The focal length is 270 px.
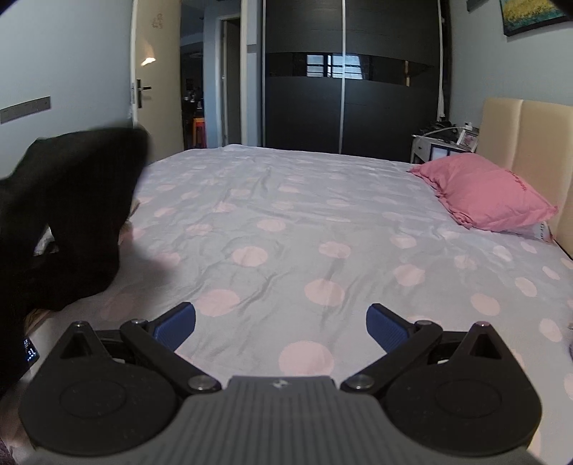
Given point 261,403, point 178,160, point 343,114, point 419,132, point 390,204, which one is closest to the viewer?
point 261,403

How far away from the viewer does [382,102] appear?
2.02 m

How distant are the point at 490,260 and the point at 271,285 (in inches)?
21.61

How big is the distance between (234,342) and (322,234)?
0.36 m

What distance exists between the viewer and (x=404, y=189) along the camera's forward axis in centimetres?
97.8

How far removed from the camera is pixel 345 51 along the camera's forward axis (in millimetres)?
1892

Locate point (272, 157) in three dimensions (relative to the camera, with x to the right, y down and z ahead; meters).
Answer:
(-0.063, -0.443, 1.379)

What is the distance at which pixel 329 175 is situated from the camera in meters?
1.10

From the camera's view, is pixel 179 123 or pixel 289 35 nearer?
pixel 289 35

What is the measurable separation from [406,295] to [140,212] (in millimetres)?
754

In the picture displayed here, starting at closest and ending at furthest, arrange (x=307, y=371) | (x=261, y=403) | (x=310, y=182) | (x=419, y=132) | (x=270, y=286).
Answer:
(x=261, y=403) < (x=307, y=371) < (x=270, y=286) < (x=310, y=182) < (x=419, y=132)

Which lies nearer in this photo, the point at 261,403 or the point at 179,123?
the point at 261,403

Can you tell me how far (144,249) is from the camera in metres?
0.56

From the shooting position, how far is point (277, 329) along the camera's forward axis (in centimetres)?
37.7

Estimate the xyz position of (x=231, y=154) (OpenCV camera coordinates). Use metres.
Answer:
(-0.295, -0.484, 1.441)

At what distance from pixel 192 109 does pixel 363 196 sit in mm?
3872

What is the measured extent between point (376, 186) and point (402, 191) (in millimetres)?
103

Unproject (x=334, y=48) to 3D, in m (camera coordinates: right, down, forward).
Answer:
(0.443, -1.702, 1.903)

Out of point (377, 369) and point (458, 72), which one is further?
point (458, 72)

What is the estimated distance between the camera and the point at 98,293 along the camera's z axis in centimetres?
41.2

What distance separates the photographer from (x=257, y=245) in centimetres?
58.5

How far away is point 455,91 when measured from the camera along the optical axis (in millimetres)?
1707

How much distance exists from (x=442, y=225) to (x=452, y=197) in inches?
8.47
